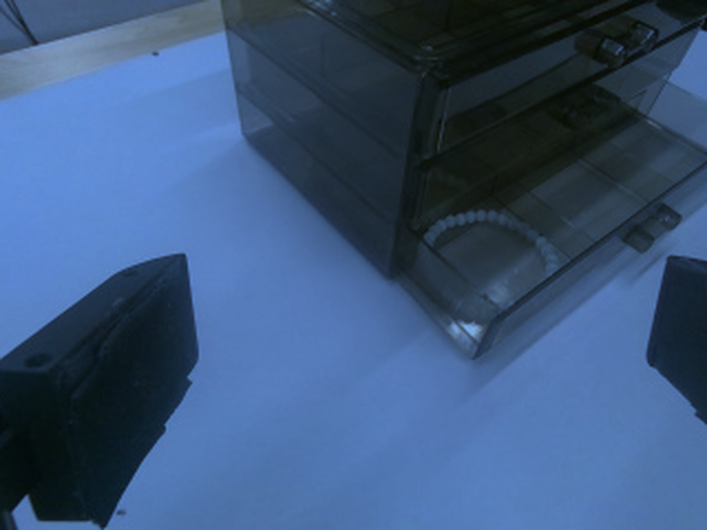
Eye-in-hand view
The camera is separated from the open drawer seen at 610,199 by 10 in.
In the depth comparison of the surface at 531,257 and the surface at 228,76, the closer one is the surface at 531,257.
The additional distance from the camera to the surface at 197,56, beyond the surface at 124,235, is 4 in.
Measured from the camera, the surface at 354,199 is 8 in away.
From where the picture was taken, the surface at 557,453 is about 7 in away.
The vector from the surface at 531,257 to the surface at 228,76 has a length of 9 in.
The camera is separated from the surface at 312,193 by 10 in.
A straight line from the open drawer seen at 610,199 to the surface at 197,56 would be 12 in long.
